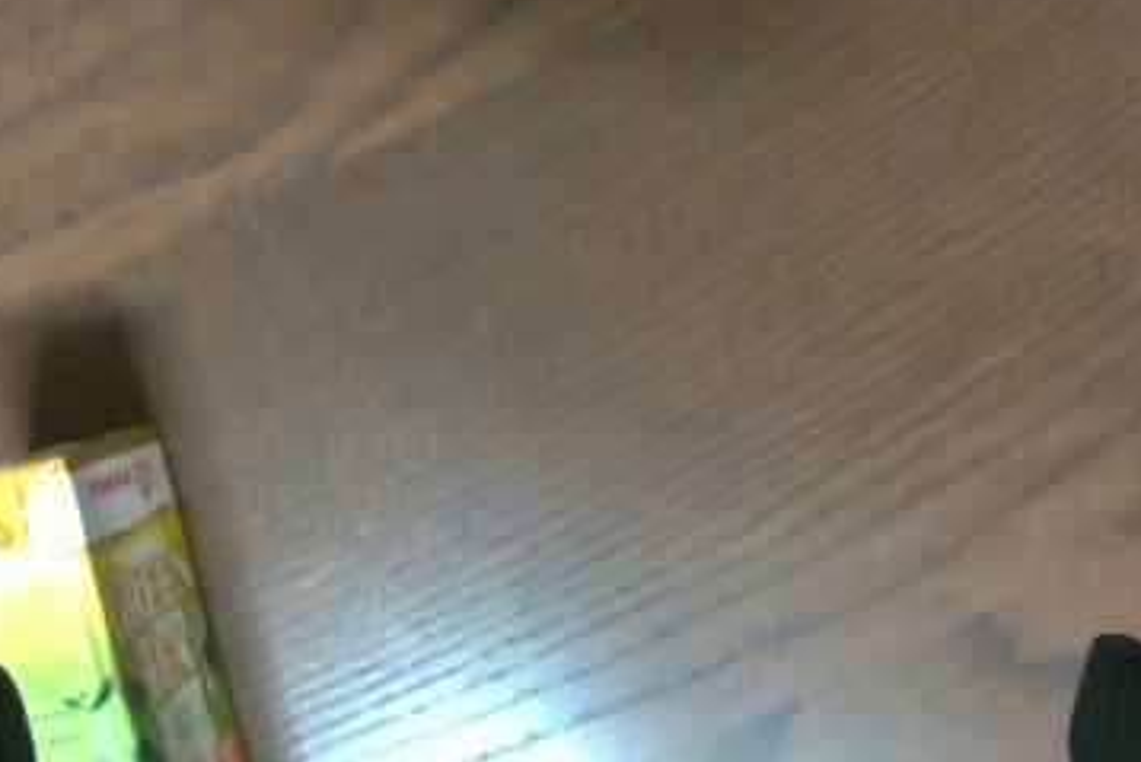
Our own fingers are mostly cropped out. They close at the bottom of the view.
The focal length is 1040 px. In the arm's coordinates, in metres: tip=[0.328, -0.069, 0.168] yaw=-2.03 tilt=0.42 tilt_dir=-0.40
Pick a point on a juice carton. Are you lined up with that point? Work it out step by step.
Juice carton: at (52, 556)
Spot straight below the gripper: (549, 492)
Error right in the image ≈ -0.106 m
Error up in the image ≈ -0.008 m
Image right, in the arm's axes = (cos(yaw), sin(yaw)) = (cos(-2.03), sin(-2.03)) = (-0.443, -0.896)
Image up, in the arm's axes = (-sin(yaw), cos(yaw)) = (0.896, -0.443)
Move = error right × image right + error up × image up = -0.106 × (-0.443, -0.896) + (-0.008) × (0.896, -0.443) = (0.040, 0.099) m
New position = tip + move = (0.328, -0.069) + (0.040, 0.099) = (0.368, 0.030) m
Distance to move = √(0.040² + 0.099²) = 0.107 m
Lined up (within 0.02 m)? 0.107 ≥ 0.02, so no
